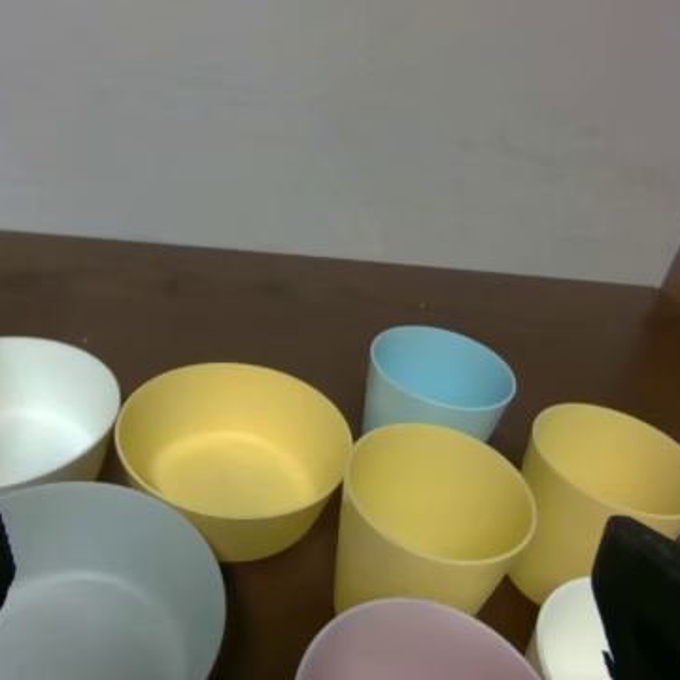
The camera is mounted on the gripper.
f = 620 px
**Question:** In order to align with the yellow cup at (439, 518), should the arm translate left or right?
**Answer:** right

**Question:** How far does the yellow bowl at (233, 437) sit to either side of the jaws? In cm, please.
**Answer:** left: 3.7

**Question:** How far must the end effector move forward until its tips are level with the yellow bowl at (233, 437)? In cm, please.
**Answer:** 23.7

**Question:** What is the separation between the fingertips and the blue cup at (442, 380)? In cm, please.
**Answer:** 27.3

**Question:** How far forward along the tool axis does the yellow cup at (439, 518) sit relative to the gripper's fingertips? In cm, please.
**Answer:** 15.2

